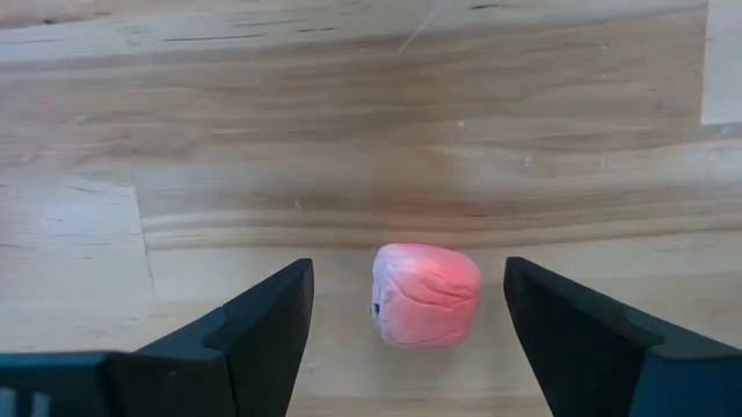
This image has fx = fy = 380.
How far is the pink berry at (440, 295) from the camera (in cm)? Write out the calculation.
Physical span ~ 2.9 cm
Edges: (373, 294), (480, 297)
Span in pixels = sqrt((480 - 373)**2 + (297 - 294)**2) = 107 px
Depth = focal length * physical span / span in pixels = 380 * 2.9 / 107 = 10.3 cm
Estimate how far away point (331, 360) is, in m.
0.121
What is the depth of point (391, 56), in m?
0.106
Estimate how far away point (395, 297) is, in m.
0.099
